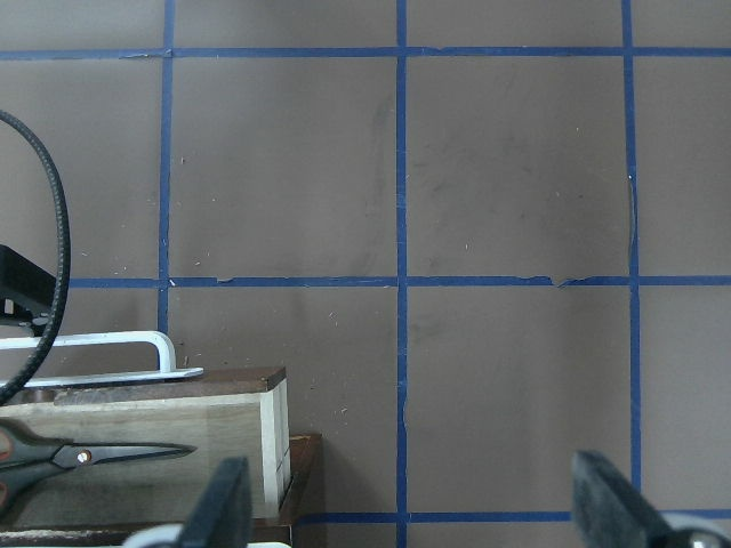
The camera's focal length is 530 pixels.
The gripper's remaining advance to be level with the scissors @ (31, 457) is 17.2 cm.
Lining my fingers up with the scissors @ (31, 457) takes a sideways move of 23.2 cm left.
